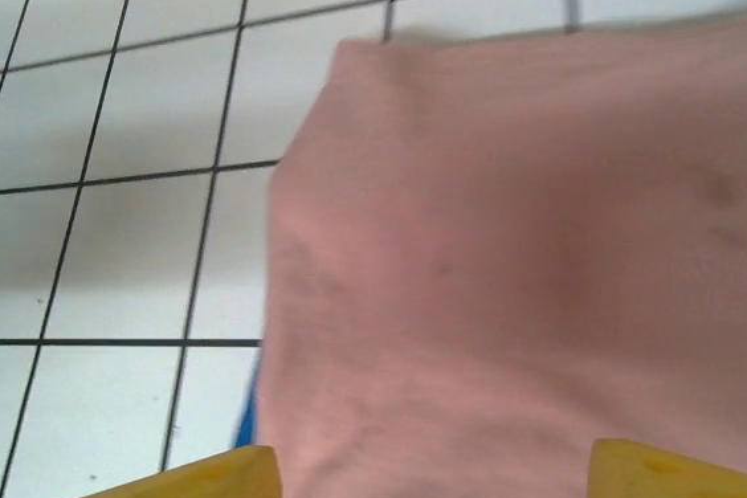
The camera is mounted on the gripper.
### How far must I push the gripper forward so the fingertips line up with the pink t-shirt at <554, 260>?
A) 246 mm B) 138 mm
B)

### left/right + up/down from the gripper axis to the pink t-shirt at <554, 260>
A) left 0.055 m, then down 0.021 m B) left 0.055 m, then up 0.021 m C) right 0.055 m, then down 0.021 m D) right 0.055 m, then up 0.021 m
C)

